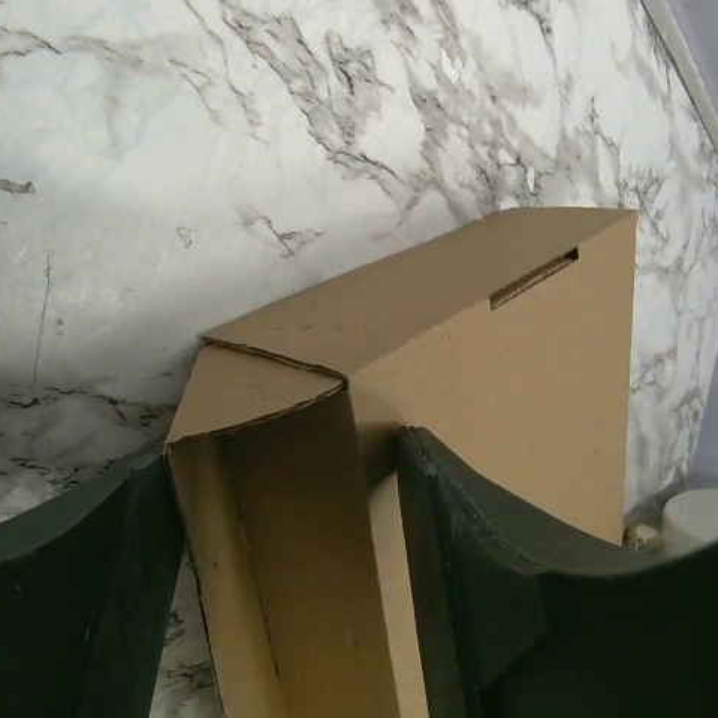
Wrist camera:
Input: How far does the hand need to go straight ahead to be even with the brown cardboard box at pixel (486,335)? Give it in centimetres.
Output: 3.4 centimetres along the approach axis.
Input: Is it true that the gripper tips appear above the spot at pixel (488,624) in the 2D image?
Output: Yes.
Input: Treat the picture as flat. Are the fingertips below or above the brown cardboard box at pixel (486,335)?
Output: The fingertips appear below the brown cardboard box at pixel (486,335) in the picture.
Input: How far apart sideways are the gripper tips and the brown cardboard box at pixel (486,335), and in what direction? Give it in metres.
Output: It comes to 0.055 metres to the right.
